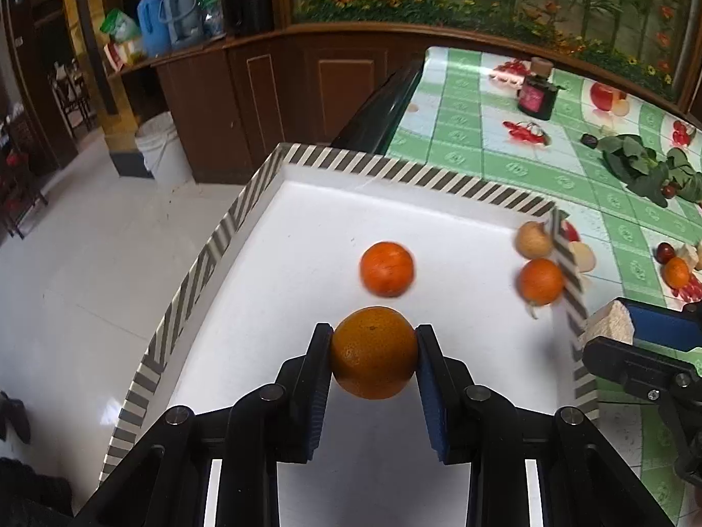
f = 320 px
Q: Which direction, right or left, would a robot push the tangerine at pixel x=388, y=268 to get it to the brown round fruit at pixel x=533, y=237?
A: right
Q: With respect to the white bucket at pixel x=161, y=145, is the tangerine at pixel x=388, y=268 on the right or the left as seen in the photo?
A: right
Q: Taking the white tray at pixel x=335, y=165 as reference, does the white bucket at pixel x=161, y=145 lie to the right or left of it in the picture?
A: left
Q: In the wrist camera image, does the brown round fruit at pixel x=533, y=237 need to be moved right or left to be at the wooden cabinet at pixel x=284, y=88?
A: left
